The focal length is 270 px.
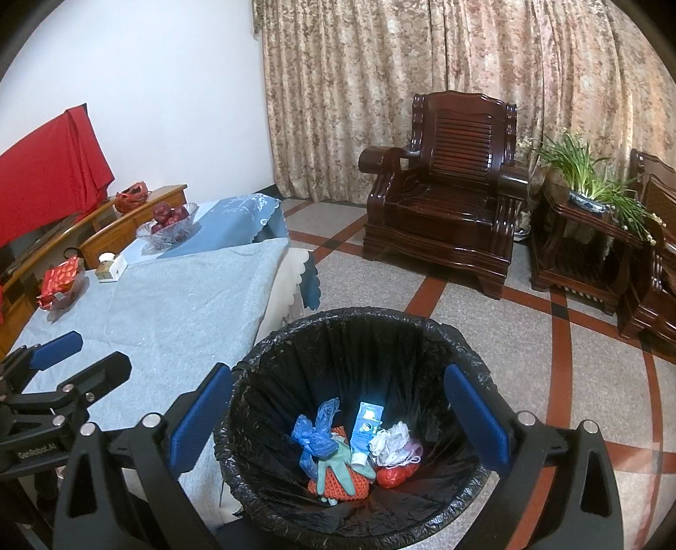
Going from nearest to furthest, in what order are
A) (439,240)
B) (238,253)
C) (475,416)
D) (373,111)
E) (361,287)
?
(475,416) < (238,253) < (439,240) < (361,287) < (373,111)

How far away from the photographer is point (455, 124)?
4.585 feet

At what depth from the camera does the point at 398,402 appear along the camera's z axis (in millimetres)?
442

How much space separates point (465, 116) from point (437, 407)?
1718 mm

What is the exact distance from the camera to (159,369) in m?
0.359

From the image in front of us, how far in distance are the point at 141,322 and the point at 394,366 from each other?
54.2 cm

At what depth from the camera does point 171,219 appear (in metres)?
0.784

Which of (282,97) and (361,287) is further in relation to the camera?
(282,97)

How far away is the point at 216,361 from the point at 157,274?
1.414 ft

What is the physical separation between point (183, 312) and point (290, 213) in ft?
6.357

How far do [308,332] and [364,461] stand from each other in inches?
9.89

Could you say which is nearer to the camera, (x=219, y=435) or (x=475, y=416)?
(x=475, y=416)

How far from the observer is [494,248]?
105.0 centimetres

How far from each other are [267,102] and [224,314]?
2.618 meters

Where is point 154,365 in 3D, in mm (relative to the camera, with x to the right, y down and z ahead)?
(-327, 155, 367)

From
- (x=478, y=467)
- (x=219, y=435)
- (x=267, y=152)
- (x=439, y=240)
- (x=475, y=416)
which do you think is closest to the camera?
(x=475, y=416)

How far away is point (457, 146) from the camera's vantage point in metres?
1.438

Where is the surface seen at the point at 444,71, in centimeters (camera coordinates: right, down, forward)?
(71.3, -139.3, 129.6)

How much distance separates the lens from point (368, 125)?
1916 mm

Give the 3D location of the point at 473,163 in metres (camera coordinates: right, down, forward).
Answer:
(0.851, -0.713, 1.408)

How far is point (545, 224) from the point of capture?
4.328ft

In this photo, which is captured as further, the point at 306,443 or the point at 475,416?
the point at 306,443

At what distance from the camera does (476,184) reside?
1432mm
